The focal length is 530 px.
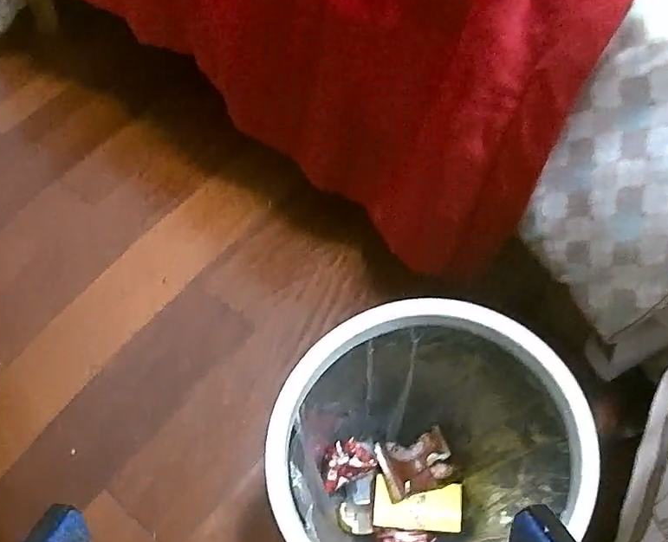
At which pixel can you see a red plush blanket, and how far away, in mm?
[344,29], 528 mm

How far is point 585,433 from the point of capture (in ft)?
1.182

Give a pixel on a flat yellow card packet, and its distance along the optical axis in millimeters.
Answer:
(421, 506), 512 millimeters

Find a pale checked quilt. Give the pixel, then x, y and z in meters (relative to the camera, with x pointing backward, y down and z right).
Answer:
(664, 158), at (-0.398, -0.110, 0.292)

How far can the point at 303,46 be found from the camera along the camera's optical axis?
0.583 metres

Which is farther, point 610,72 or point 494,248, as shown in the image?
point 494,248

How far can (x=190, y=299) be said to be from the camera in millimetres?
727

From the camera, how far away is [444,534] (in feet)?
1.685

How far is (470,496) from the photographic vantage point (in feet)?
1.704

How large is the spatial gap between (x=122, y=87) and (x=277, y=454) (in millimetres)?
920

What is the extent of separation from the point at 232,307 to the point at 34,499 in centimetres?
37.7

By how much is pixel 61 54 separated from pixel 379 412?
3.679ft

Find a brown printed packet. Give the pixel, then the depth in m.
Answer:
(418, 457), 0.517 m

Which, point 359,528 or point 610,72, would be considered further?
point 359,528

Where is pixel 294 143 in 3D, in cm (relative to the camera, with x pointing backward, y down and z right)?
(-71.3, -17.6, -5.2)

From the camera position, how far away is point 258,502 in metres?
0.579

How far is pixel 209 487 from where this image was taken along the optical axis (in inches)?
22.99

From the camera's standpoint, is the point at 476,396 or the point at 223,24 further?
the point at 223,24

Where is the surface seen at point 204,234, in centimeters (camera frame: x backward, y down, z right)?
(-79.1, -5.9, -19.6)

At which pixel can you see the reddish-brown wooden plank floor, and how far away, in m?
(84, 323), 0.699 m

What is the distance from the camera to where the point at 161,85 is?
1001mm

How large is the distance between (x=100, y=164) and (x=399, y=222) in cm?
55.6
